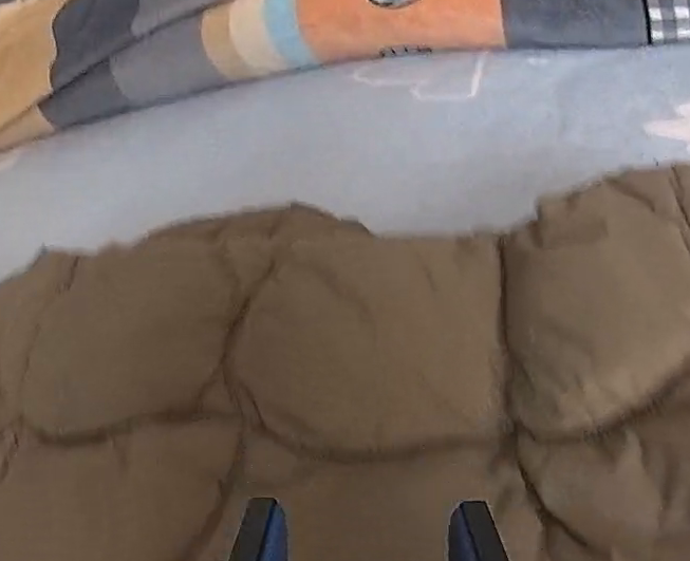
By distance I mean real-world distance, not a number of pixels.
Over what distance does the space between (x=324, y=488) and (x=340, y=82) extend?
1.376 feet

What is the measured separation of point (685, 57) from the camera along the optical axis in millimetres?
453

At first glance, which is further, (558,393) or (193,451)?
(193,451)

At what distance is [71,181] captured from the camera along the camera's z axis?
577 mm

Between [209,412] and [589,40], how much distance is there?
43.4cm

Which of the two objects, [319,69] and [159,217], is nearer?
[159,217]

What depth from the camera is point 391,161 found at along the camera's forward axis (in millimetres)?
451

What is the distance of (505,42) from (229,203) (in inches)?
10.23

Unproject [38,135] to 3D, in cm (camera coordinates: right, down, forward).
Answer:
(-34.5, -17.0, 66.5)

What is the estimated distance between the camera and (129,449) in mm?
222

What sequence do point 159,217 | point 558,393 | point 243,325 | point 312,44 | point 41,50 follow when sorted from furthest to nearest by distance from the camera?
point 41,50
point 312,44
point 159,217
point 243,325
point 558,393

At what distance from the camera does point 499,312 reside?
0.707ft

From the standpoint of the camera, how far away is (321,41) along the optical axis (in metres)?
0.537

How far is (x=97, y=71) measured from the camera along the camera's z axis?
1.970ft

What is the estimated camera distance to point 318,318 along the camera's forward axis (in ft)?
0.767

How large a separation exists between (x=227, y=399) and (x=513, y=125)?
0.314m

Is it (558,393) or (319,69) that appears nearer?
(558,393)

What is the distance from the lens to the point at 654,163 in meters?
0.385

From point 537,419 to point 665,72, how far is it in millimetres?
382

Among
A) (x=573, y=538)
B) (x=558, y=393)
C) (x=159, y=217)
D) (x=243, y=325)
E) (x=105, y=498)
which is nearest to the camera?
(x=573, y=538)

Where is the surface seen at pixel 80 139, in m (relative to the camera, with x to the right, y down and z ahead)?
(-0.278, -0.153, 0.637)

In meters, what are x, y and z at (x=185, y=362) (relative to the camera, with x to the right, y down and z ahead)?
(-0.060, 0.030, 0.238)

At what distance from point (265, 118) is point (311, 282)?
334 millimetres
